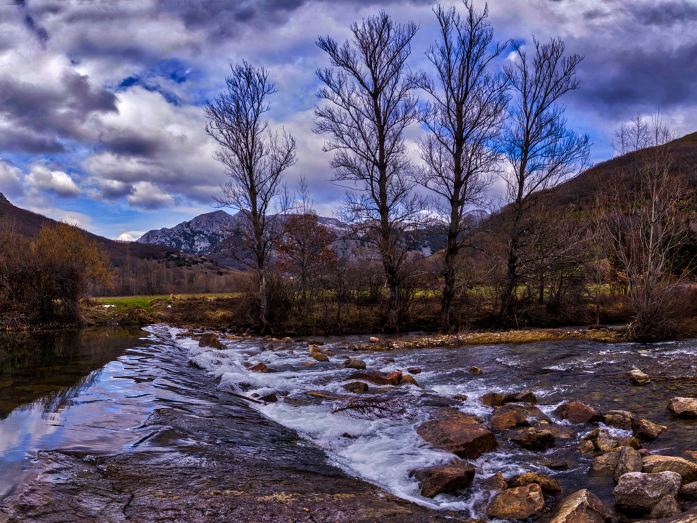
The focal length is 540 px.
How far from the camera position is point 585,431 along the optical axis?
763cm

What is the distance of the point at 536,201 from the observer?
76.0ft

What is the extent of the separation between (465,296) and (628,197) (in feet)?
26.8

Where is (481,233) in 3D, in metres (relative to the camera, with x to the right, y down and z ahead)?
(5.85, -1.23, 23.66)

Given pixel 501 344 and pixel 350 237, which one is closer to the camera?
pixel 501 344

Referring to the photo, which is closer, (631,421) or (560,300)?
(631,421)

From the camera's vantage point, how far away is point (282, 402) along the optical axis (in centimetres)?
1063

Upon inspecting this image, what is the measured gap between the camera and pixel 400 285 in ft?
81.4

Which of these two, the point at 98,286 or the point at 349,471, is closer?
the point at 349,471

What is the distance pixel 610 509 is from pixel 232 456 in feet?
13.8

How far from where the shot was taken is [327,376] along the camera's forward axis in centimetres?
1293

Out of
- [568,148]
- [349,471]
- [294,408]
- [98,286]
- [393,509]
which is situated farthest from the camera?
[98,286]

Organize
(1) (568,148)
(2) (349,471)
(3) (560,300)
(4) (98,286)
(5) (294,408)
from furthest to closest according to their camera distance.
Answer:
(4) (98,286), (3) (560,300), (1) (568,148), (5) (294,408), (2) (349,471)

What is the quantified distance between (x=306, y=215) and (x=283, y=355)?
2445 centimetres

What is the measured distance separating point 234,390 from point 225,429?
3.78m

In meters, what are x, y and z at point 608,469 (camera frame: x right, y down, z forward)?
(2.93, 2.35, 6.05)

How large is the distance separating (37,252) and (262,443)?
89.7 ft

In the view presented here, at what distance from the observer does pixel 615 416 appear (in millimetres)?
7885

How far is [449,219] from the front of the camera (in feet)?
76.8

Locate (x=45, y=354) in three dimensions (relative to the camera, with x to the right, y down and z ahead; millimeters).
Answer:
(-9520, 2931, 16868)

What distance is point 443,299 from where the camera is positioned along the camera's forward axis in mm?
23565

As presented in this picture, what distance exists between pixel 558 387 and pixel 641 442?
148 inches

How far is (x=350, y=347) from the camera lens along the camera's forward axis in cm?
1872
